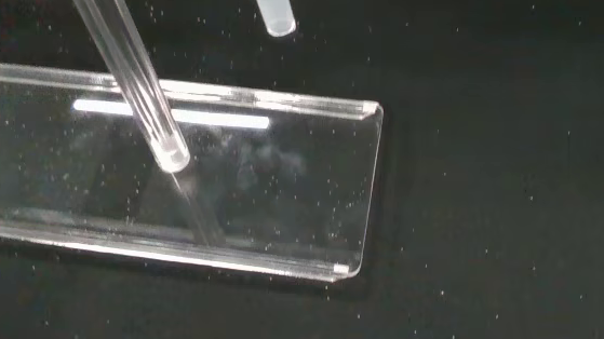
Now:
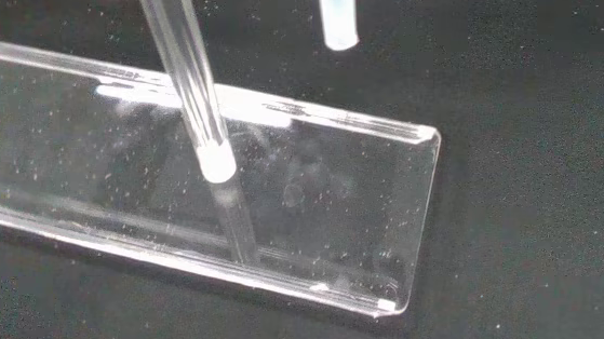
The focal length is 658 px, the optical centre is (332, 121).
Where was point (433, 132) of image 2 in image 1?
[376, 106]
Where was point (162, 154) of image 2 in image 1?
[118, 151]
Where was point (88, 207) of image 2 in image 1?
[48, 208]
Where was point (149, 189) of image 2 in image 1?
[107, 185]
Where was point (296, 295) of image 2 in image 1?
[255, 269]
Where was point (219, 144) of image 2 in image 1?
[170, 135]
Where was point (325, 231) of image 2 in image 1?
[279, 209]
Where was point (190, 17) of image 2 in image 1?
[125, 12]
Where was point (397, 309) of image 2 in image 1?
[351, 271]
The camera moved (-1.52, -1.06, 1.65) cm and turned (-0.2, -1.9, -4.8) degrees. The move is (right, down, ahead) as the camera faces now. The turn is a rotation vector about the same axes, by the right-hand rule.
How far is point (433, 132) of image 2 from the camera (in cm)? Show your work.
In image 1: (376, 106)
Lens distortion: small
With the camera's turn undone = (376, 106) rotated by (0.2, 1.9, 4.8) degrees = (399, 108)
Shift in x = 399 − 433 = -34 px
Pixels from centre = 399 − 332 = 67 px
Depth = (focal length × move right − pixels from centre × move ahead) / shift = (658 × (-1.52) − 67 × 1.65) / (-34) = (-1000.16 − 110.55) / (-34) = -1110.71 / (-34) = 32.7 cm
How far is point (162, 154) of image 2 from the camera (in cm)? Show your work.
In image 1: (118, 151)
Lens distortion: small
With the camera's turn undone = (118, 151) rotated by (0.2, 1.9, 4.8) degrees = (140, 131)
Shift in y = 131 − 154 = -23 px
Pixels from centre = 131 − 121 = 10 px
Depth = (focal length × move down − pixels from centre × move ahead) / shift = (658 × (-1.06) − 10 × 1.65) / (-23) = (-697.48 − 16.5) / (-23) = -713.98 / (-23) = 31.0 cm
